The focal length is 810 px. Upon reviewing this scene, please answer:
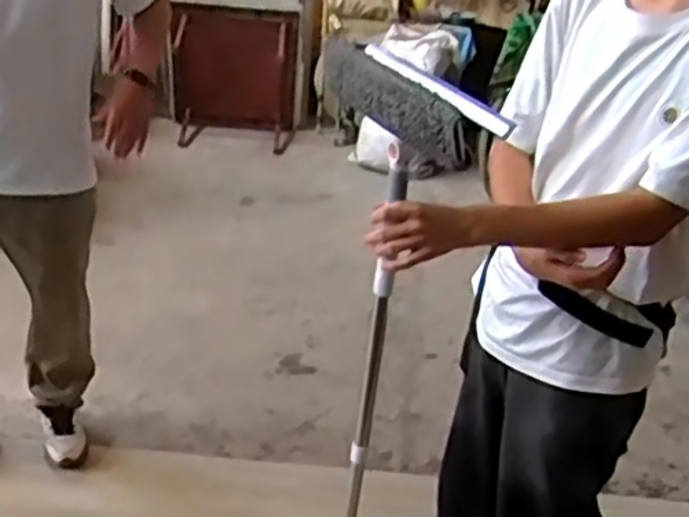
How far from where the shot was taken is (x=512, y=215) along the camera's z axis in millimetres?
1093

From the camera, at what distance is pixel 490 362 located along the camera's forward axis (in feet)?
4.511

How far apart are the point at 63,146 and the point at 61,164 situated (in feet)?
0.146

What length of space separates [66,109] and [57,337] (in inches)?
26.14

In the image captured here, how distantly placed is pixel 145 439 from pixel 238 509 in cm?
57.4

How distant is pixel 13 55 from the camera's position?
6.347 feet

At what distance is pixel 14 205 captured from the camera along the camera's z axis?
2.085 metres

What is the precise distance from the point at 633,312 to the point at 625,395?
14.0 centimetres

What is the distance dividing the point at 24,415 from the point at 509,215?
1974 mm

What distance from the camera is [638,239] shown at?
112.6 centimetres

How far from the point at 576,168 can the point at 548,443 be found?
42.9 cm

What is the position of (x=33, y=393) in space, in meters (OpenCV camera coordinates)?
(-0.960, 0.425, 2.455)

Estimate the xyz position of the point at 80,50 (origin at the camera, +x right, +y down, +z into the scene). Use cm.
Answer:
(-63.5, -48.4, 204.7)

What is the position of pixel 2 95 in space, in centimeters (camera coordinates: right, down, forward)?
(-78.8, -36.1, 193.8)

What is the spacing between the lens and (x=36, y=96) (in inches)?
78.78

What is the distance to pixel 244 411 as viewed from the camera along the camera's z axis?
8.582 ft

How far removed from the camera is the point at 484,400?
146.5 centimetres

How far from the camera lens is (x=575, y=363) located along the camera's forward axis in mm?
1252
